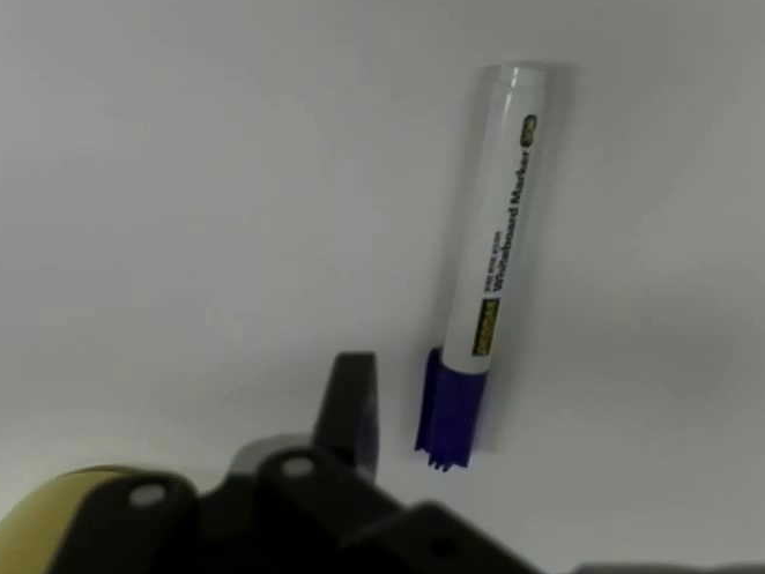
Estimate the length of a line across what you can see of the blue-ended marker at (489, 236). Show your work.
True size ~ 13.2 cm
Opposite edges: (434, 467), (531, 65)
Size in pixels = sqrt((531 - 434)**2 + (467 - 65)**2) = 414 px
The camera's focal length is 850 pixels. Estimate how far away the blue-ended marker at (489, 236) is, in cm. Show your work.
Distance = focal length * true size / size in pixels = 850 * 13.2 / 414 = 27.1 cm
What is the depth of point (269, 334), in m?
0.277
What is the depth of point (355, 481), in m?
0.114
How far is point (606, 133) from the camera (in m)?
0.251
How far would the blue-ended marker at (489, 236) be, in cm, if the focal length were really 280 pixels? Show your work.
Distance = focal length * true size / size in pixels = 280 * 13.2 / 414 = 8.9 cm
